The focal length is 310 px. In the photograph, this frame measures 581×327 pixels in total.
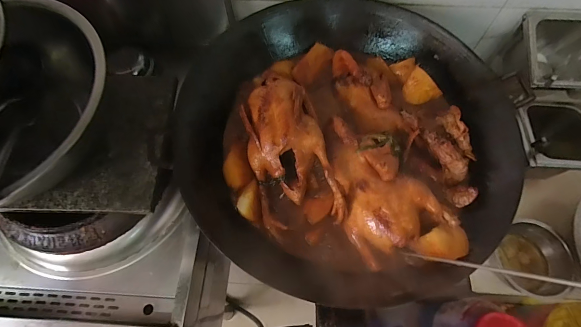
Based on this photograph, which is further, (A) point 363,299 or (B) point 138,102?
(B) point 138,102

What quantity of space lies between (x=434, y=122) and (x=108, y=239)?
0.713 m

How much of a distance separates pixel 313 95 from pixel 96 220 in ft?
1.699

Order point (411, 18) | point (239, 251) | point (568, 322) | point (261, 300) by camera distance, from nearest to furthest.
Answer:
1. point (239, 251)
2. point (411, 18)
3. point (568, 322)
4. point (261, 300)

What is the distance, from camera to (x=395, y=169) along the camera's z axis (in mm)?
558

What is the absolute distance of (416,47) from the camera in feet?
2.463

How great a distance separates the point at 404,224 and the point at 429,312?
2.603ft

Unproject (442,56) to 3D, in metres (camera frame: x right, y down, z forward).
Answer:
(0.350, -0.247, 0.723)

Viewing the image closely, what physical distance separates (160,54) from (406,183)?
76.1cm

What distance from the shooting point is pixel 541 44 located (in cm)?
89.1

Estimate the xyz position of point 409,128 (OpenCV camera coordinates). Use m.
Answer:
(0.249, -0.074, 0.659)

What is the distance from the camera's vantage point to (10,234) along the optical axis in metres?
0.608

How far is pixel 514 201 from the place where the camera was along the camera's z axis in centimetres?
56.0

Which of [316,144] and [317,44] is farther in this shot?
[317,44]

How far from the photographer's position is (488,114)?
0.662 m

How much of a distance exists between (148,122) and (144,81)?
0.097m

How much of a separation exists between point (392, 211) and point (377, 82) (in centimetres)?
31.3

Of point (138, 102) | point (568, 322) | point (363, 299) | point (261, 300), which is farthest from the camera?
point (261, 300)

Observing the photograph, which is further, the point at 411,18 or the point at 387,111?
the point at 411,18

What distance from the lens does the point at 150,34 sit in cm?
89.1

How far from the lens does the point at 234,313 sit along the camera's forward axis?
1196 mm

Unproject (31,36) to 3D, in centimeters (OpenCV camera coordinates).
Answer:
(-53.2, -26.0, 64.4)

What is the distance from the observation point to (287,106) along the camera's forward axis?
60.7cm
